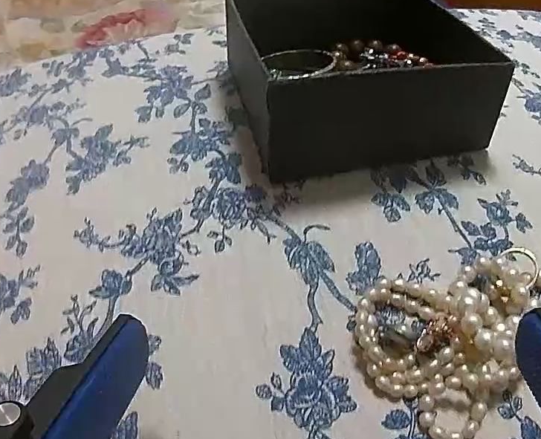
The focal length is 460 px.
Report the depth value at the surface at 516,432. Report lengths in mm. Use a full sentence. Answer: From where the picture was taken, the surface at 516,432 is about 130 millimeters away.
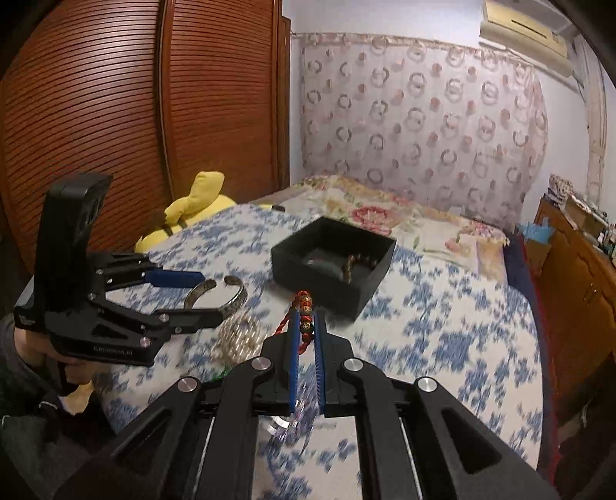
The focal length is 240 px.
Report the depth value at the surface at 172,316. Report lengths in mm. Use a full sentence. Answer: From where the picture was taken, the surface at 172,316 is about 145 millimeters away.
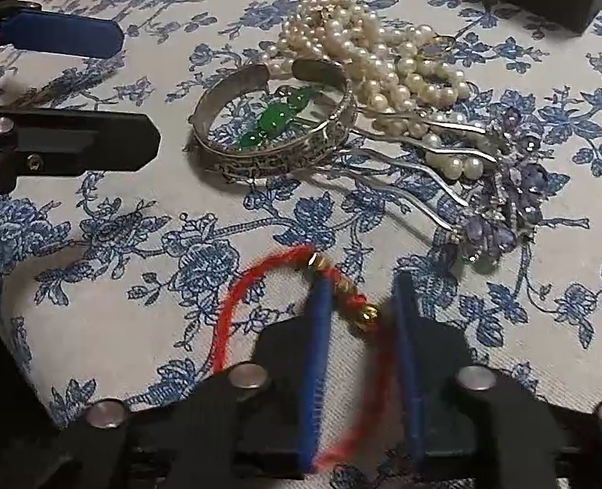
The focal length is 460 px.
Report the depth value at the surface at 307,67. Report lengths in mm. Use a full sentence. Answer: From where the picture was taken, the surface at 307,67 is about 183 millimeters away.
